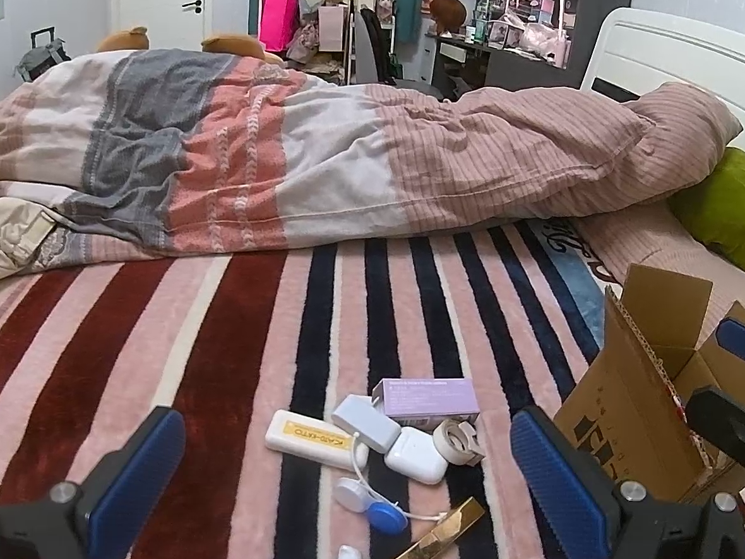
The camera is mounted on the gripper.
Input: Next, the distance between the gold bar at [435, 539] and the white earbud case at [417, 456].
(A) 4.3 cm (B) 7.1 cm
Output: B
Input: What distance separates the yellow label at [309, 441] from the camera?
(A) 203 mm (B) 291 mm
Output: B
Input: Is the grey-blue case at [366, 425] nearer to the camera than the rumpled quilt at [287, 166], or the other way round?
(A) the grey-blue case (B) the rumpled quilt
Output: A
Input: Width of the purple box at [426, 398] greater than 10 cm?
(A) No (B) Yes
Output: A
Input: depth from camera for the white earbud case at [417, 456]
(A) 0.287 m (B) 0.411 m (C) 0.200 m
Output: A
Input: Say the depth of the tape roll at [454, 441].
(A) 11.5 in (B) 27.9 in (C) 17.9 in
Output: A
